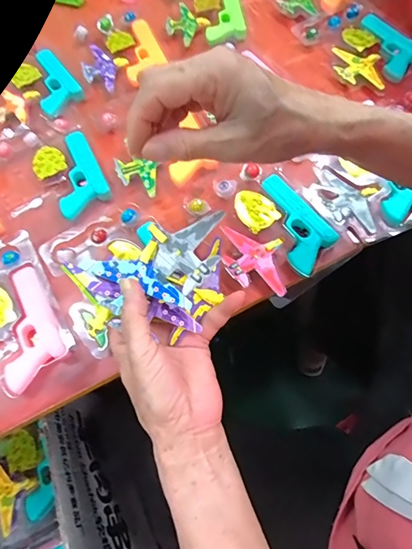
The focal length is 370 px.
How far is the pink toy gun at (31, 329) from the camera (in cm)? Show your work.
Endpoints: (28, 263), (17, 395)
True size ≈ 13.2 cm
Size in the image = √((28 − 17)² + (395 − 263)²) = 132 px
Distance from the camera = focal length × true size ÷ size in the image = 370 × 13.2 ÷ 132 = 37.0 cm
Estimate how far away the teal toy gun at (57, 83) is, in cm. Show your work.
Endpoints: (35, 54), (69, 104)
True size ≈ 8.3 cm
Size in the image = √((69 − 35)² + (104 − 54)²) = 60 px
Distance from the camera = focal length × true size ÷ size in the image = 370 × 8.3 ÷ 60 = 51.2 cm
